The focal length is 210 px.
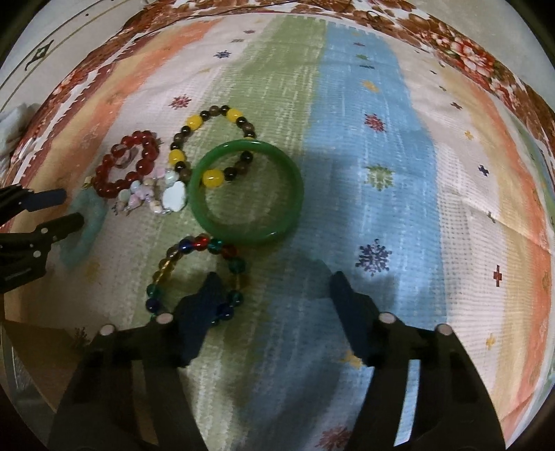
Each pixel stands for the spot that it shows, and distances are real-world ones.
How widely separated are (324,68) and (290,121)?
113 millimetres

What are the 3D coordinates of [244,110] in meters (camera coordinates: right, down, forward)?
(-0.030, -0.101, 0.168)

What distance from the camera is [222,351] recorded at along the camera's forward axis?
0.330 ft

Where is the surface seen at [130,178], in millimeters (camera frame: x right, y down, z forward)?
(-118, -36, 137)

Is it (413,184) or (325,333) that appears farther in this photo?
(413,184)

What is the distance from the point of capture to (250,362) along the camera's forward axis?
98 millimetres

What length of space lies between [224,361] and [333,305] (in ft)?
0.23

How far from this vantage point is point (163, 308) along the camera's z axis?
4.29 inches

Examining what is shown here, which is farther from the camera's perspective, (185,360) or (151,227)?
(151,227)

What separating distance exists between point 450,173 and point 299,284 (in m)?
0.17

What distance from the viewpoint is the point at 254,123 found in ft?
0.53

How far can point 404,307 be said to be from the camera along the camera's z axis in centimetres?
10.7

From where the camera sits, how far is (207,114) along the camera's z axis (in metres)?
0.16

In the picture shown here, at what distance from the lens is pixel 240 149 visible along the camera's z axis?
0.476 ft

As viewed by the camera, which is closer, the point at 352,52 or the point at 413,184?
the point at 413,184

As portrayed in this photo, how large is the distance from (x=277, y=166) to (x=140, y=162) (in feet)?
0.36

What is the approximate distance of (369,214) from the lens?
0.427 feet
